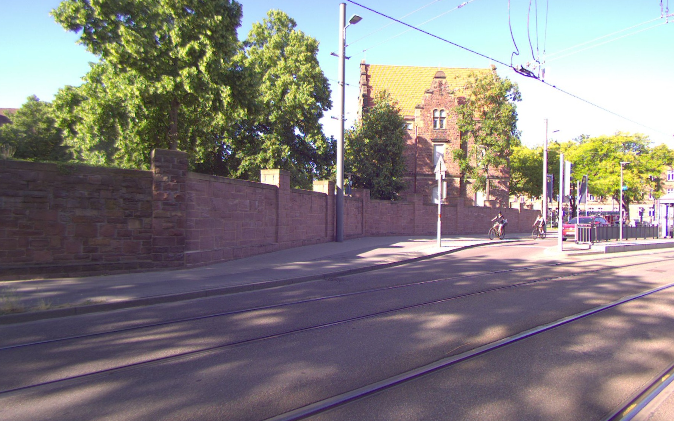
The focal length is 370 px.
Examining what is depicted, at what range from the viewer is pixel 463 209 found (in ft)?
92.1

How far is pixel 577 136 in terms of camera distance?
5658cm

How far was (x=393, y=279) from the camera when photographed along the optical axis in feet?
28.8

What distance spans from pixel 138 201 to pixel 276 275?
3.60 metres

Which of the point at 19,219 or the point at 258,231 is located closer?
the point at 19,219

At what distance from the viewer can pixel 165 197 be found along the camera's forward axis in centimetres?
890

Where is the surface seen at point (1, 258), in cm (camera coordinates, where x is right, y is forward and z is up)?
(-661, 746, -90)

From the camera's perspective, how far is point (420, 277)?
8.98 metres

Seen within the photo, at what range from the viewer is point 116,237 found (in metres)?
8.49

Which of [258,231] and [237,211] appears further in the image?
[258,231]

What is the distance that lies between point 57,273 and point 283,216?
22.4ft

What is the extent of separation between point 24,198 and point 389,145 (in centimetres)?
2046

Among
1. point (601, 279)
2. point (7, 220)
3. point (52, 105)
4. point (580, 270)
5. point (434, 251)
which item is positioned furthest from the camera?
point (52, 105)

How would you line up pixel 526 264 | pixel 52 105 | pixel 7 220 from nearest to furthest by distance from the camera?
pixel 7 220, pixel 526 264, pixel 52 105

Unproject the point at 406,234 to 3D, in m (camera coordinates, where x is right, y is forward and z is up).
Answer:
(4.10, 21.87, -1.38)

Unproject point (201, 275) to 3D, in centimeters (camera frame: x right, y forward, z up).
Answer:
(-291, 804, -133)

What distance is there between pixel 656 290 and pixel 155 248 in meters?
11.0

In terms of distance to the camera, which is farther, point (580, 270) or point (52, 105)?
point (52, 105)

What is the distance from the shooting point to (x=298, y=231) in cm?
1454

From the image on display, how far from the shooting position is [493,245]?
1765 cm

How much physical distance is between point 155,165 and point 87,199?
1.53 metres

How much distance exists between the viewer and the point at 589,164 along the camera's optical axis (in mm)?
50294

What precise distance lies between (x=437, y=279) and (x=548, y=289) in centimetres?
229
